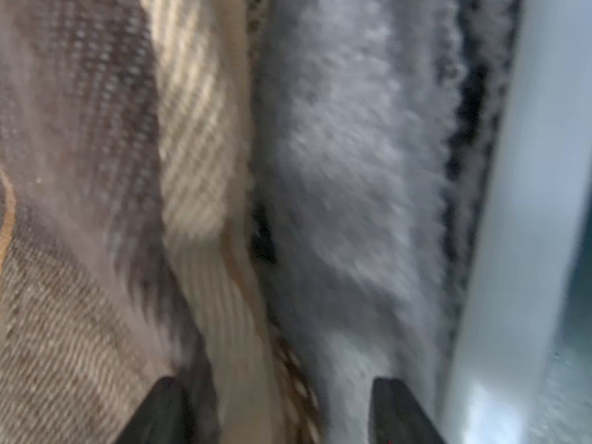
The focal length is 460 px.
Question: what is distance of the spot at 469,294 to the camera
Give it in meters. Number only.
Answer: 0.112

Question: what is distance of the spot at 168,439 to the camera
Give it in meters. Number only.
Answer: 0.082

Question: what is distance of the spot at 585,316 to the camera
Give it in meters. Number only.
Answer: 0.194

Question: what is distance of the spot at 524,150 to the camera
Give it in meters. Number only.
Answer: 0.101

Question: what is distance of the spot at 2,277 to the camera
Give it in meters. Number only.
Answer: 0.149

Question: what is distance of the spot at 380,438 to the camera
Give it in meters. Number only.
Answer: 0.093

